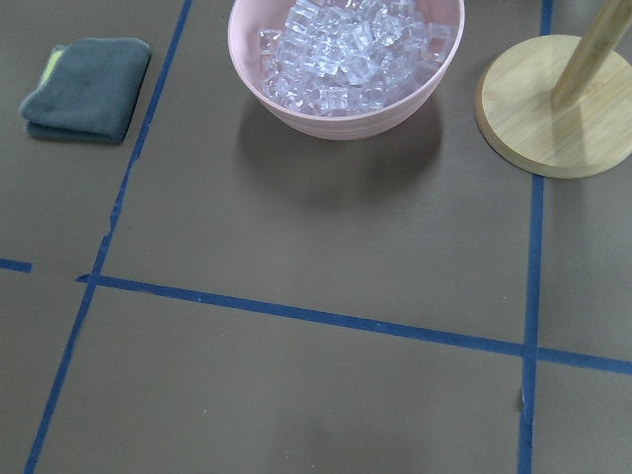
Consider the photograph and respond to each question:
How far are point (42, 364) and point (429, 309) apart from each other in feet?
1.177

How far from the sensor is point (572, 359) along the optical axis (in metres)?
0.364

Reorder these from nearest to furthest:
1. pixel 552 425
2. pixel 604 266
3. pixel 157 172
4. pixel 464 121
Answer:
pixel 552 425, pixel 604 266, pixel 464 121, pixel 157 172

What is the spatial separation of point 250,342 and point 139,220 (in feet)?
0.562

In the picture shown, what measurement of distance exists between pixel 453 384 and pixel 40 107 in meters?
0.509

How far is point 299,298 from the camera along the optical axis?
1.350ft

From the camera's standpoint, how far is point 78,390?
41.3 centimetres

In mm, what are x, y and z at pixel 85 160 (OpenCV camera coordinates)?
(-250, -81, 493)

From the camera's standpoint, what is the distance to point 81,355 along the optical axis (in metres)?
0.423

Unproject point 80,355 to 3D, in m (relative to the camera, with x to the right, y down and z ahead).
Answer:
(-0.220, 0.111, 0.424)

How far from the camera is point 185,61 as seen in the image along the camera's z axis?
1.695ft

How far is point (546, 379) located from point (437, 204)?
17.0cm

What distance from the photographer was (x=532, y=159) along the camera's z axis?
1.345ft

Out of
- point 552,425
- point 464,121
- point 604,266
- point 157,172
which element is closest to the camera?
point 552,425

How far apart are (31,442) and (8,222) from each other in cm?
22.4

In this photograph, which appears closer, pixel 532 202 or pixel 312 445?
pixel 312 445

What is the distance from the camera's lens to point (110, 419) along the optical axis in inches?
15.78

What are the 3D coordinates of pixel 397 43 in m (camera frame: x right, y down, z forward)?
(0.072, -0.172, 0.409)

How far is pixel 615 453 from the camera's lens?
340 mm

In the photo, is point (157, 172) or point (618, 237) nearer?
point (618, 237)

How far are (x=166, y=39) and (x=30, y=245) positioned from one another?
0.275 m

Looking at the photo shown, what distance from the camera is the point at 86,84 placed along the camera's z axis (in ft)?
1.664

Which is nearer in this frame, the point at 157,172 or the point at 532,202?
the point at 532,202
